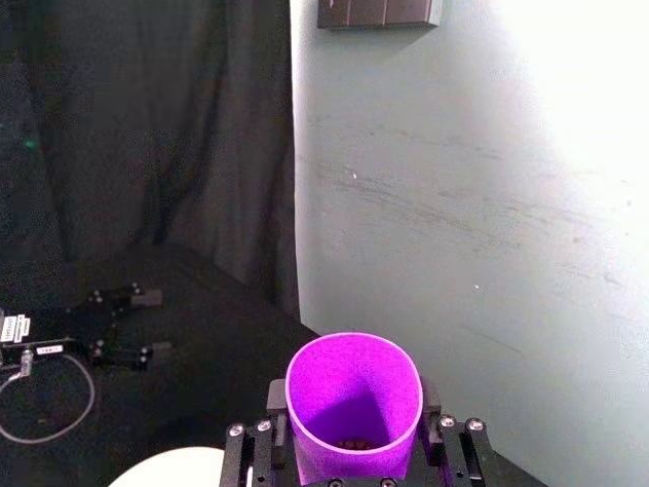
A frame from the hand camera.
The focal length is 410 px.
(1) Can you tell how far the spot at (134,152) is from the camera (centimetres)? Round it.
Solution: 82 centimetres.
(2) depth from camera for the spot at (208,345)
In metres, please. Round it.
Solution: 0.59 metres.
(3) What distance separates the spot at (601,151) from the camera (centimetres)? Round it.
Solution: 56 centimetres.
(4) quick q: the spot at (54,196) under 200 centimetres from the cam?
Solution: Yep.
